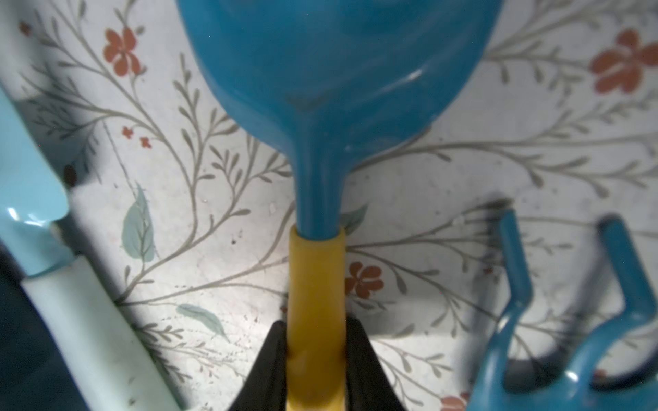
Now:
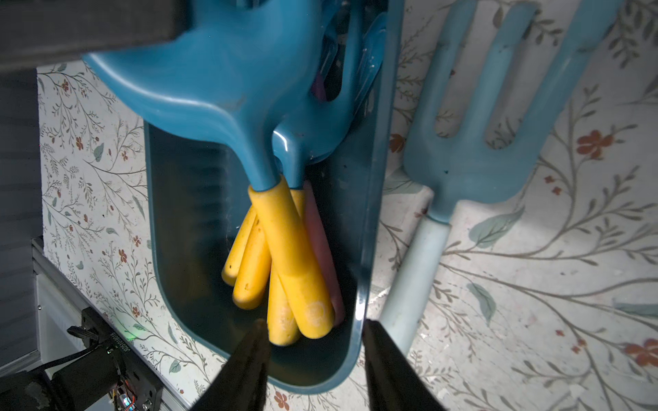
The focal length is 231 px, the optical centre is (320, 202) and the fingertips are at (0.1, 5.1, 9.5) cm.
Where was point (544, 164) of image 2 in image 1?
[107, 114]
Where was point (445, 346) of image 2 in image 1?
[218, 385]
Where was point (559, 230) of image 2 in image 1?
[189, 191]
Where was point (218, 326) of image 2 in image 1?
out of view
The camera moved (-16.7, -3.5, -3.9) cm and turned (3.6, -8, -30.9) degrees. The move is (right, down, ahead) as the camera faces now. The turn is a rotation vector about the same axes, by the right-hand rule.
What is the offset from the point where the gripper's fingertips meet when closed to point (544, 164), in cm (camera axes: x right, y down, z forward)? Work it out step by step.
Same point in image 1: (107, 114)
Lens distortion: small
With the camera's turn undone = (107, 114) rotated by (-3.6, 8, 30.9) degrees = (224, 60)
Shift in x = 224 − 544 = -320 px
Pixels from centre = 224 − 320 = -96 px
Depth = (focal length × move right − pixels from centre × move ahead) / shift = (231 × (-16.7) − (-96) × (-3.9)) / (-320) = (-3857.7 − 374.4) / (-320) = -4232.1 / (-320) = 13.2 cm
Right of the camera ≈ 12.9 cm
Down from the camera ≈ -2.0 cm
From the fingertips = (right, down, depth) − fingertips = (12.9, -2.0, 13.2) − (0.1, 5.1, 9.5) = (12.8, -7.1, 3.7) cm
Is that point where the fingertips would close? no
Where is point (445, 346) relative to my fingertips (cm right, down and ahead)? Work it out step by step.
Same point in image 1: (218, 385)
Lens distortion: small
With the camera's turn undone = (218, 385) rotated by (-3.6, 8, 30.9) degrees = (171, 325)
Shift in x = 171 − 445 = -274 px
Pixels from centre = 171 − 320 = -149 px
Depth = (focal length × move right − pixels from centre × move ahead) / shift = (231 × (-16.7) − (-149) × (-3.9)) / (-274) = (-3857.7 − 581.1) / (-274) = -4438.8 / (-274) = 16.2 cm
Right of the camera ≈ 8.8 cm
Down from the camera ≈ 9.4 cm
From the fingertips = (right, down, depth) − fingertips = (8.8, 9.4, 16.2) − (0.1, 5.1, 9.5) = (8.7, 4.3, 6.7) cm
Is that point where the fingertips would close? no
